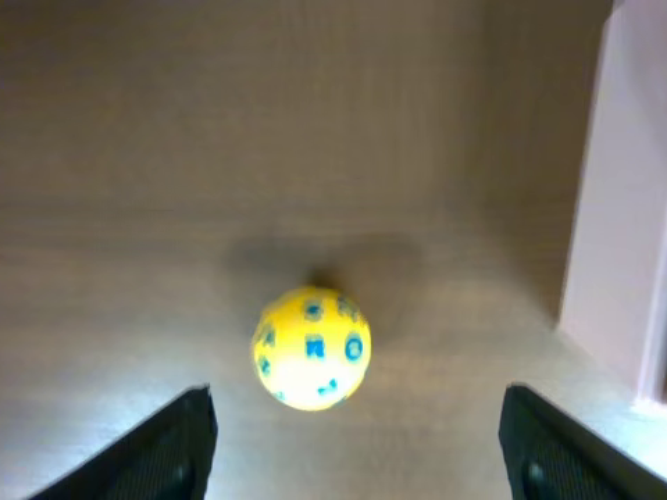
Estimate depth: the surface at column 15, row 325. Give it in cm. Round it. Answer: About 34 cm
Under 10 cm from the camera, the surface at column 116, row 403? Write 1 for yes and 0 for no. Answer: 0
What distance separates the surface at column 103, row 417 from the camera in cm? Round it. Answer: About 33 cm
If I drew a straight line from the surface at column 15, row 325 to the surface at column 103, row 417, how long would it be in cm? Round it. Answer: About 9 cm
